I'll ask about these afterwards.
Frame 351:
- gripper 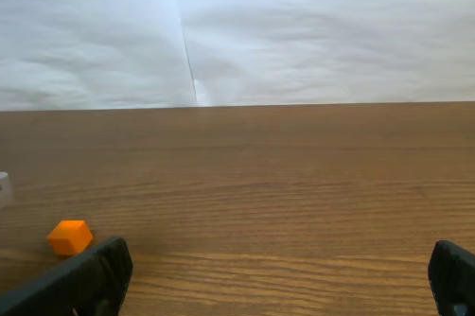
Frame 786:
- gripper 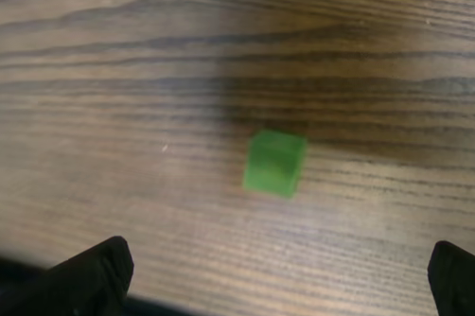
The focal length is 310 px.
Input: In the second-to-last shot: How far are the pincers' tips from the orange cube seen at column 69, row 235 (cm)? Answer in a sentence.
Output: From the fingertips, the distance to the orange cube seen at column 69, row 235 comes to 31 cm.
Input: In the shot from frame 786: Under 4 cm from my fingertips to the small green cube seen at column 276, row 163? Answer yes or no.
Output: No
